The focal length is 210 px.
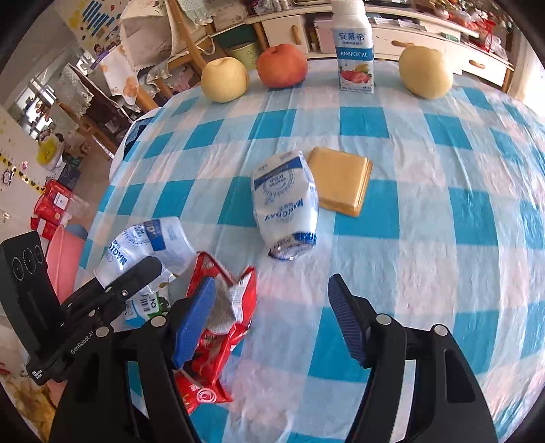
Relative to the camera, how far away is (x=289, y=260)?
16.7 centimetres

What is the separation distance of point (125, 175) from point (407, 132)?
45.7 cm

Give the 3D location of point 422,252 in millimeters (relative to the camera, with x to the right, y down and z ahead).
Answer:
(118, 21, 135)

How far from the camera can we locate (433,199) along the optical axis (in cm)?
14.7

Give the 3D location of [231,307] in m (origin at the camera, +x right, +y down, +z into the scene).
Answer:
(-0.029, 0.056, 0.134)

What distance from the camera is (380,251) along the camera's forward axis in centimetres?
14.7

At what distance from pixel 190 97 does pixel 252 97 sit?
0.190m

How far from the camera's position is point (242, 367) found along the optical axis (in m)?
0.141

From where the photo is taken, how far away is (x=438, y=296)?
117mm

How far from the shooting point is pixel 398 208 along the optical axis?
0.156 meters

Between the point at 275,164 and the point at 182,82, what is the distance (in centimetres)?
184.1

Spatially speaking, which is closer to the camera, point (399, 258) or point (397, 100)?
point (399, 258)

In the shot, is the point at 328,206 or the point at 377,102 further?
the point at 377,102

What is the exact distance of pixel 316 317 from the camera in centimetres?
14.3

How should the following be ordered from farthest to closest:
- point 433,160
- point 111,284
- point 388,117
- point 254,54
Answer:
point 254,54 > point 388,117 > point 433,160 > point 111,284

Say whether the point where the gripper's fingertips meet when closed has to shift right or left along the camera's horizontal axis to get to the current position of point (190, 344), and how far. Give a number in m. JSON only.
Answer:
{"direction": "left", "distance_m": 0.036}

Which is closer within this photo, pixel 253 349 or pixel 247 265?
pixel 253 349

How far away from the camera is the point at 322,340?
0.441 feet

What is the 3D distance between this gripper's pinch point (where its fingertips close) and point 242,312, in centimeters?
3.5

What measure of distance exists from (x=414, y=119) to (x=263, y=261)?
9.20 inches

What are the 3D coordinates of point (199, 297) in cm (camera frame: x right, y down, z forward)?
(-3.5, 3.4, 9.1)

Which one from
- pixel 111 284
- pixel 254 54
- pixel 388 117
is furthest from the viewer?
pixel 254 54

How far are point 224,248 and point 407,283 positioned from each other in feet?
0.523

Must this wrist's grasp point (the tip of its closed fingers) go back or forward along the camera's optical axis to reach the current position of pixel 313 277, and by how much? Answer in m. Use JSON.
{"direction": "forward", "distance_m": 0.027}

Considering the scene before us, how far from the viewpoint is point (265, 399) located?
0.406ft

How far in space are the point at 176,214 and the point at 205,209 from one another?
4.3cm

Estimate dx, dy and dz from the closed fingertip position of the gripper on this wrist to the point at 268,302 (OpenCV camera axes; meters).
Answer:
(-0.006, 0.024, 0.029)
